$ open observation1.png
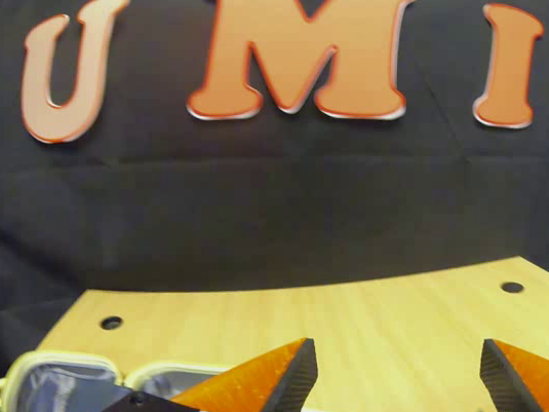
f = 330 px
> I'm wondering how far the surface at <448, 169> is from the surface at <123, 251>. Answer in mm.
Approx. 737 millimeters.
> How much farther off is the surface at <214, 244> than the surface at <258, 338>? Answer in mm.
Approx. 116 millimeters.
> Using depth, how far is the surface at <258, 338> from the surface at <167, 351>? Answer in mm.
Approx. 175 millimeters.
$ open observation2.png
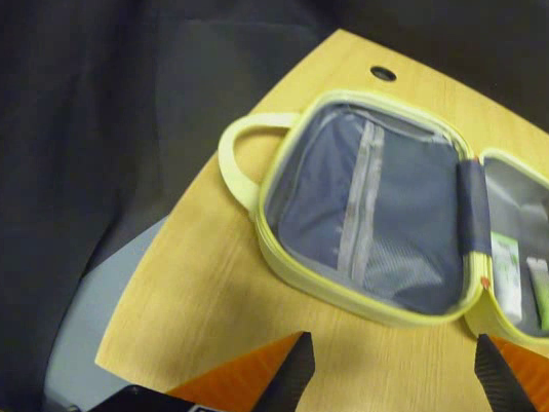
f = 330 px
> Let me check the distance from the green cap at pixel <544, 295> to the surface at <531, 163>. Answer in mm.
Approx. 359 millimeters.
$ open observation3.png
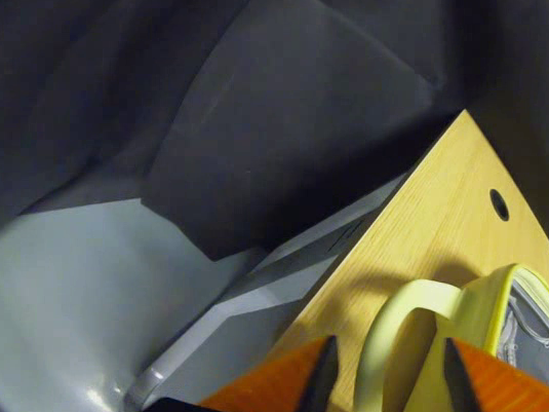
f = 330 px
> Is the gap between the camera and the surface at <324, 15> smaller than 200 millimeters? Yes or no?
No.
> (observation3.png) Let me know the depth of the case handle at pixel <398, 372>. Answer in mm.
Approx. 173 millimeters.
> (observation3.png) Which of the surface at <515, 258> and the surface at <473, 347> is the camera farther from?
The surface at <515, 258>.
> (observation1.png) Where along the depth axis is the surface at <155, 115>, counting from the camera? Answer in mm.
Approx. 571 millimeters.
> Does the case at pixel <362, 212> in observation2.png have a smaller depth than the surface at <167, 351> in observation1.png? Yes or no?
Yes.
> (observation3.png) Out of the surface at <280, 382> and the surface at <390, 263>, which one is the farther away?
The surface at <390, 263>.
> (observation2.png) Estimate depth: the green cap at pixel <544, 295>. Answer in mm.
Approx. 308 millimeters.
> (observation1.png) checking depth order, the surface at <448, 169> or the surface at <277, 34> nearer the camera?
The surface at <277, 34>.
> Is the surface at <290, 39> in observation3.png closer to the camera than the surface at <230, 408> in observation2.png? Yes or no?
No.
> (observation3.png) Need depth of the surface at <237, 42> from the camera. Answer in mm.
Approx. 464 millimeters.
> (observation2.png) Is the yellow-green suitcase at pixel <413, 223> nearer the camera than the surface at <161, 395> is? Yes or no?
No.
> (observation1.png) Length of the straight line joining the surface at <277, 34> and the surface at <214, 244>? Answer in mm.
Approx. 461 millimeters.
